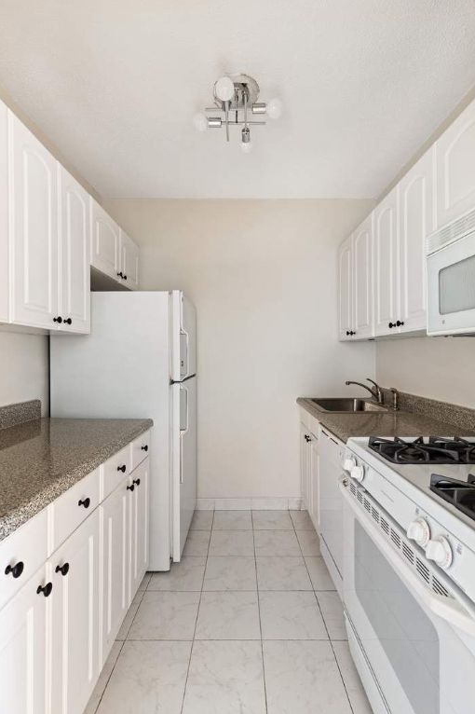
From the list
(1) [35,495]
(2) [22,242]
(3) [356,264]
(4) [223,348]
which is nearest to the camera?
(1) [35,495]

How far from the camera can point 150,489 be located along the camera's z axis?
2.31 m

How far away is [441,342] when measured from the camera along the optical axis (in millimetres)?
2256

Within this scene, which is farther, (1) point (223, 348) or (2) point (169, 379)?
(1) point (223, 348)

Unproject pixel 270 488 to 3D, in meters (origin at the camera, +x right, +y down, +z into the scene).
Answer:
(0.28, 1.10, 3.27)

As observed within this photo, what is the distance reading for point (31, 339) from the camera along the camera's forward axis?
2209 mm

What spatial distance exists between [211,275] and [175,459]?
1593 millimetres

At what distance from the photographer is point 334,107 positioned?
2064mm

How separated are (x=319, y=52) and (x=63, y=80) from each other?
1.19 m

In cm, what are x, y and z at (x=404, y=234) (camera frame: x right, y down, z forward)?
(83, -61, 196)

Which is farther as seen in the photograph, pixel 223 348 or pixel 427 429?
pixel 223 348

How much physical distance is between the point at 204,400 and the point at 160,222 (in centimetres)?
153

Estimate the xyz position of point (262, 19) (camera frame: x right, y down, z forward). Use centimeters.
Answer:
(10, -132, 153)

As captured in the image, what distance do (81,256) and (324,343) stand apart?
2033 mm

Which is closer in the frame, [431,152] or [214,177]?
[431,152]

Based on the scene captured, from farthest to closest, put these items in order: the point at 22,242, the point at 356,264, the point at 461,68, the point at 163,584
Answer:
1. the point at 356,264
2. the point at 163,584
3. the point at 461,68
4. the point at 22,242

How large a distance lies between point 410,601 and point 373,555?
0.99 feet

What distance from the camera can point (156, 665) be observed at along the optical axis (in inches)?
64.2

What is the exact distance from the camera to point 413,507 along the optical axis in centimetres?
104

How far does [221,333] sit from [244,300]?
34cm

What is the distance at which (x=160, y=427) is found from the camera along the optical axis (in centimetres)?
231

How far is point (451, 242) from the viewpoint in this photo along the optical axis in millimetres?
1351

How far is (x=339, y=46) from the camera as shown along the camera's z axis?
166 cm
